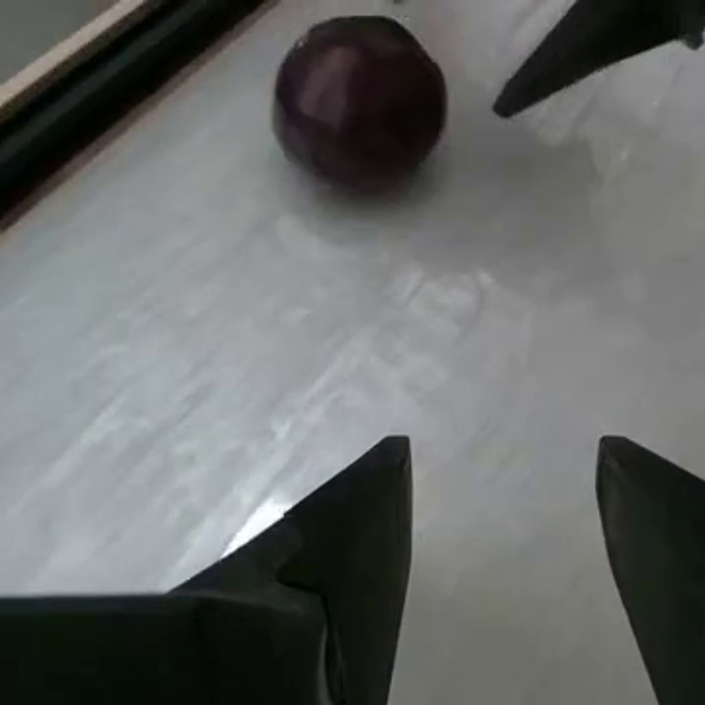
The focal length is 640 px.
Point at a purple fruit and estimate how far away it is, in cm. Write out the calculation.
Position in the image: (359, 81)
Edges: (275, 101), (445, 101)
Apparent span = 445 − 275 = 170 px
Real span ≈ 6.6 cm
Distance = focal length × real span / apparent span = 640 × 6.6 / 170 = 24.8 cm
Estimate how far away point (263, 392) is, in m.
0.236
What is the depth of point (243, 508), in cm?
22.1
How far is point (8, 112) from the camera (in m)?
0.242
